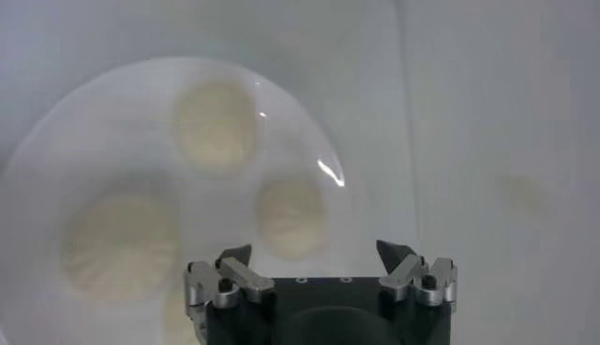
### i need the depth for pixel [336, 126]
About 0.406 m

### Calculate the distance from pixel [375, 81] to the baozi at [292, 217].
About 0.254 m

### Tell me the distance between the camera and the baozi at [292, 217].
About 0.345 m

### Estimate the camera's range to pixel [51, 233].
About 0.224 m

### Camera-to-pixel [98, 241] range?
About 0.242 m

